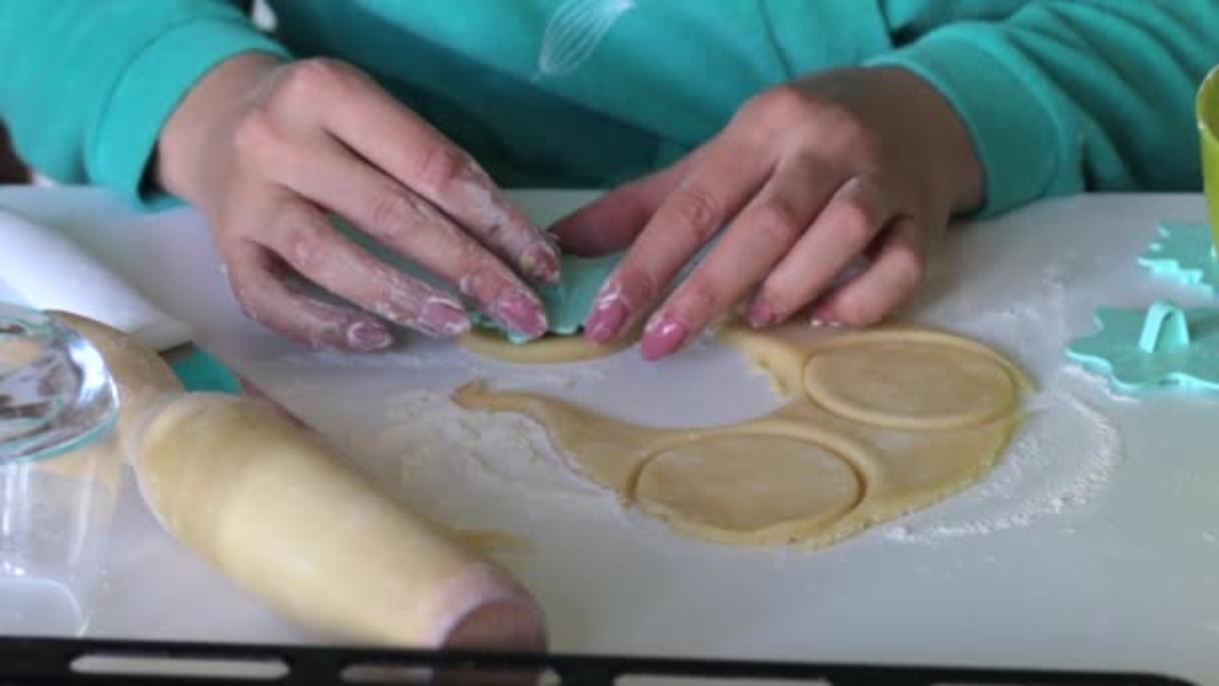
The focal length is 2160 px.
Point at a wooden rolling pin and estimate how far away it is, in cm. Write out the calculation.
Position in the image: (303, 518)
Endpoints: (55, 313), (544, 646)
Size in the image = √((544 - 55)² + (646 - 313)²) = 592 px
Physical size ≈ 19.3 cm
Depth = focal length · physical size / size in the image = 2160 · 19.3 / 592 = 70.4 cm
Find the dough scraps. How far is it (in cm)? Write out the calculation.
Position in the image: (810, 444)
Endpoints: (458, 404), (1019, 408)
Size in the image = √((1019 - 458)² + (408 - 404)²) = 561 px
Physical size ≈ 21.8 cm
Depth = focal length · physical size / size in the image = 2160 · 21.8 / 561 = 83.9 cm
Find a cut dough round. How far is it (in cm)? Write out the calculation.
Position in the image: (748, 488)
Endpoints: (636, 486), (863, 488)
Size in the image = √((863 - 636)² + (488 - 486)²) = 227 px
Physical size ≈ 8.5 cm
Depth = focal length · physical size / size in the image = 2160 · 8.5 / 227 = 80.9 cm
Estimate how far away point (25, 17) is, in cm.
114.2
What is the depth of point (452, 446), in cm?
83.9
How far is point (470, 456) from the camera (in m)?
0.83
